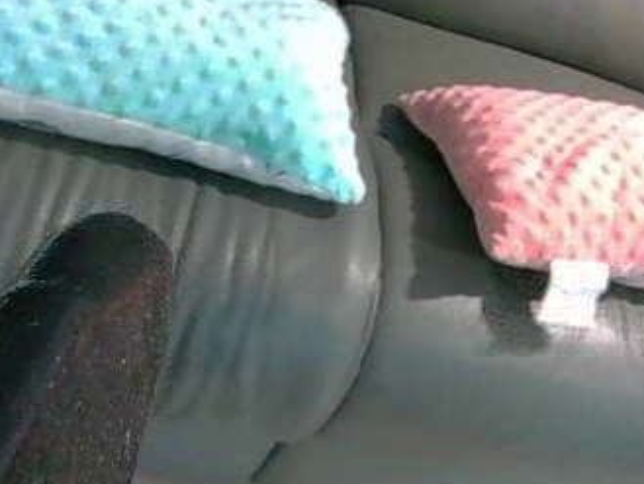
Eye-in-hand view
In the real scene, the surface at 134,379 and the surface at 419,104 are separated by 66.2 cm, point to point.
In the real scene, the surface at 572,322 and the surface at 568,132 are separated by 15.8 cm, point to point.
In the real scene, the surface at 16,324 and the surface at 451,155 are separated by 61.0 cm, point to point.
